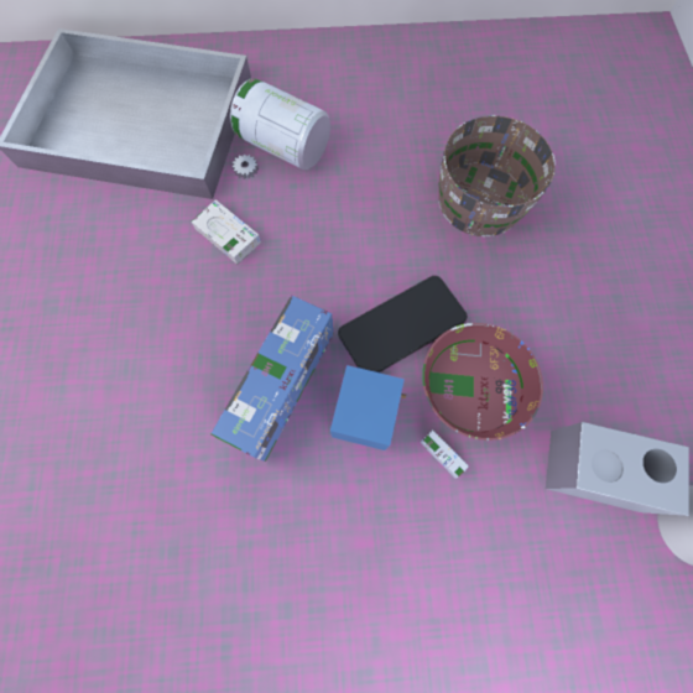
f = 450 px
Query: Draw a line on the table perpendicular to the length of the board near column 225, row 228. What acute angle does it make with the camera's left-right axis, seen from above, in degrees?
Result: 49
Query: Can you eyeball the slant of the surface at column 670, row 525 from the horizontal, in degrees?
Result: 90
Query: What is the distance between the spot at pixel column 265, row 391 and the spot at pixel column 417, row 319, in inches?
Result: 7.9
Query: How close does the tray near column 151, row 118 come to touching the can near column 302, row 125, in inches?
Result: 0.4
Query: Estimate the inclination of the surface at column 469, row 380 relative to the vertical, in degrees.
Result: 90
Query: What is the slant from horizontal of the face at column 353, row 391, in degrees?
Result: 0
